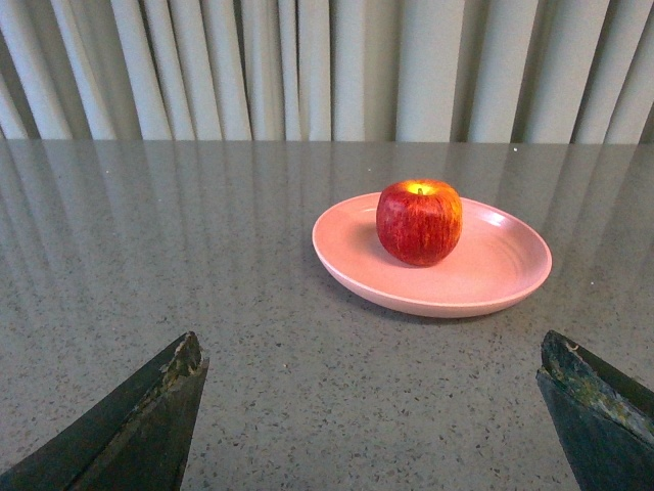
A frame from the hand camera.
Horizontal alignment with the apple requires moving which way, left or right? Reply in plain English.
In the photo, the apple is found to the right of the gripper.
how far do the fingers have to go forward to get to the apple
Answer in centimetres. Reply in plain English.
Looking down the gripper's axis, the fingertips are behind the apple by 20.2 centimeters.
